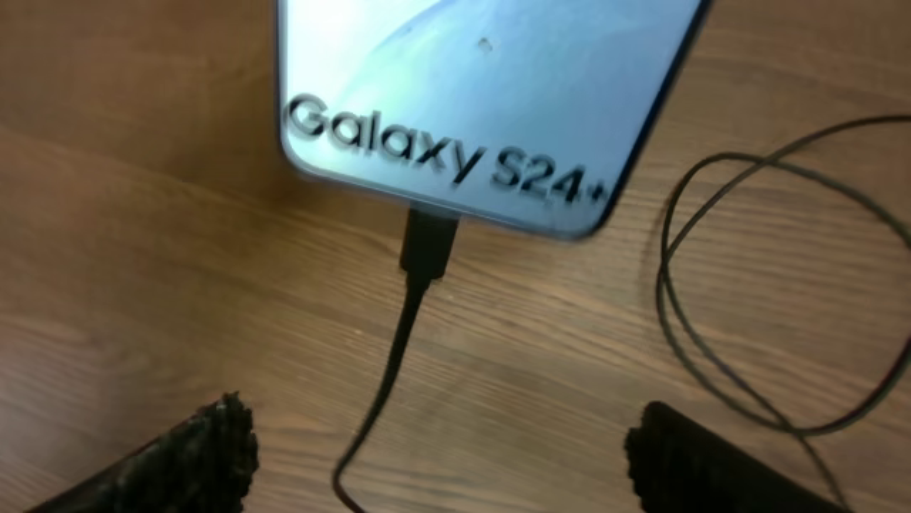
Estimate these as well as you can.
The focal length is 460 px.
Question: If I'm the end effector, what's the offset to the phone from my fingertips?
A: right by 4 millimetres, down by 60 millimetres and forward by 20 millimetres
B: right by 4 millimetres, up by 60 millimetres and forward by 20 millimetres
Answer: B

